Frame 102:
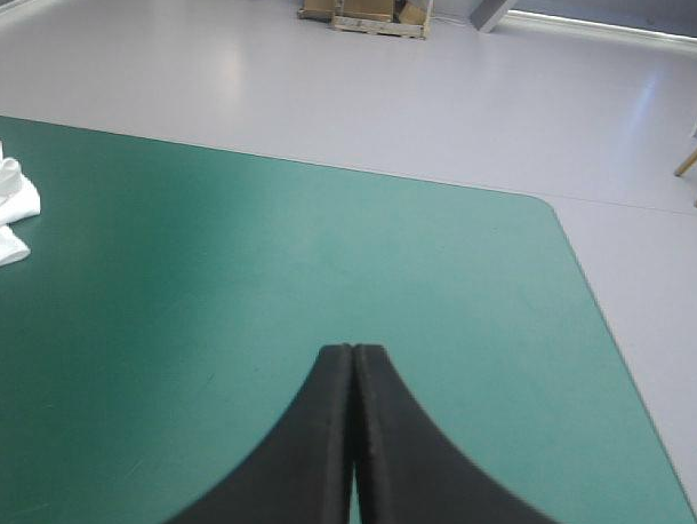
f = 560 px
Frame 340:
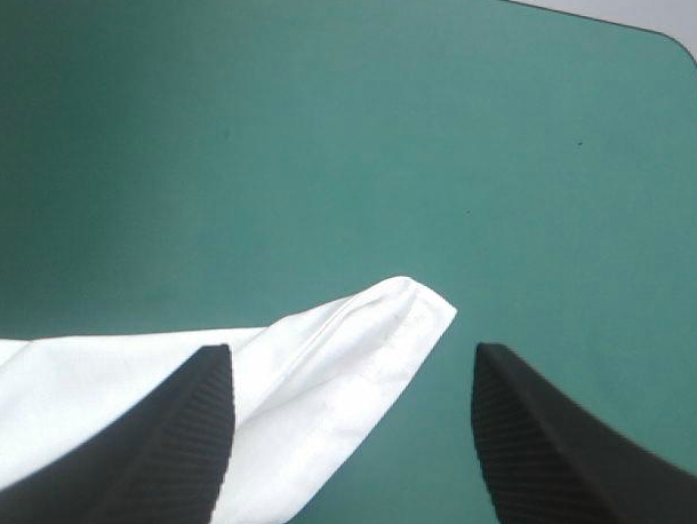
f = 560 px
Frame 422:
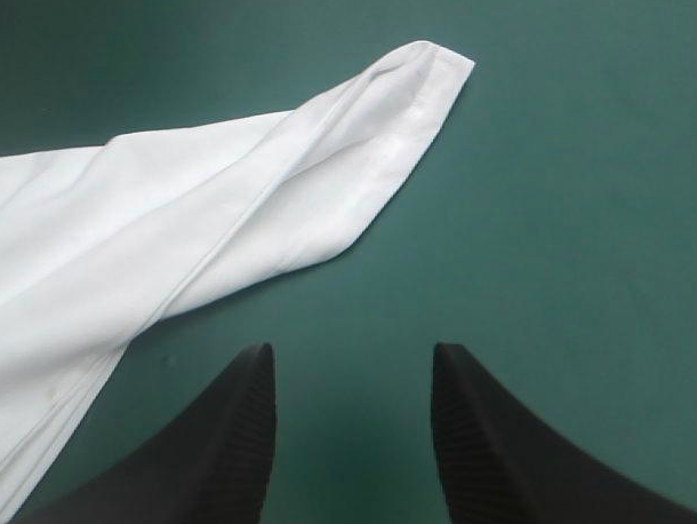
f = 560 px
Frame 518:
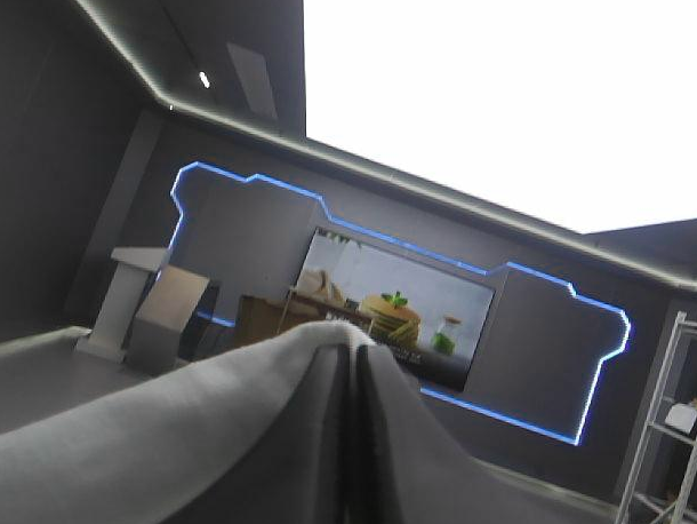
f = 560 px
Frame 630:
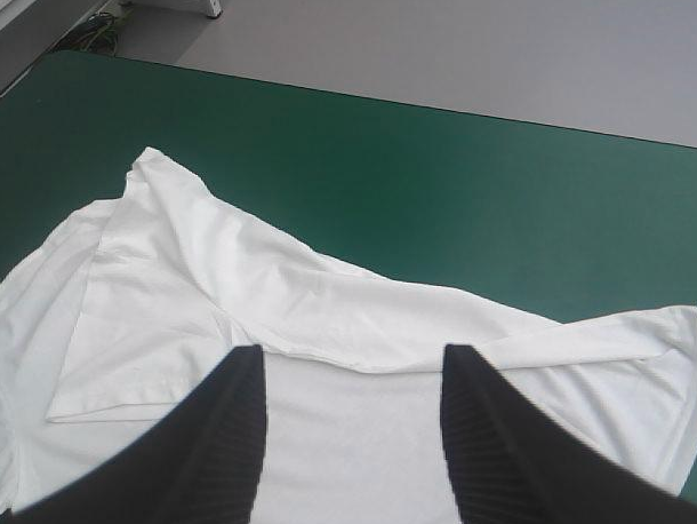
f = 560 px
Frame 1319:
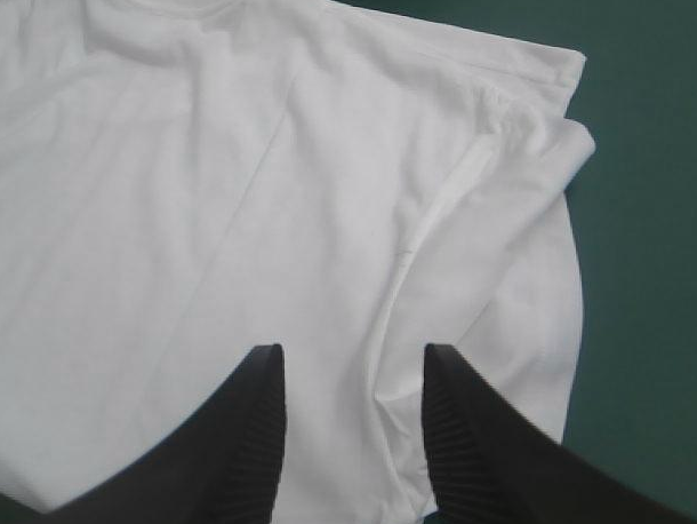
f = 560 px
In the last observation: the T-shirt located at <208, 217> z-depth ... 0.329m
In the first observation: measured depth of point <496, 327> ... 0.558m
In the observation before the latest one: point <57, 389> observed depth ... 0.559m
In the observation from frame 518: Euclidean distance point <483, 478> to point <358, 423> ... 0.039m
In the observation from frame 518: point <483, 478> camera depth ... 0.073m
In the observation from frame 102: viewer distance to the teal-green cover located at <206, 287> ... 0.543m
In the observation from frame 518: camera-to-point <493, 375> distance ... 6.395m
